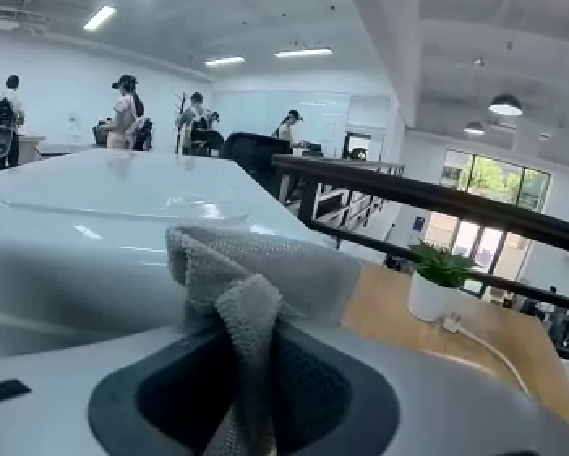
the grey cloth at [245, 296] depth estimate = 4 inches
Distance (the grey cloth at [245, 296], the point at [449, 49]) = 214 inches
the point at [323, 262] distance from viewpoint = 5 inches
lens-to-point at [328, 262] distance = 5 inches
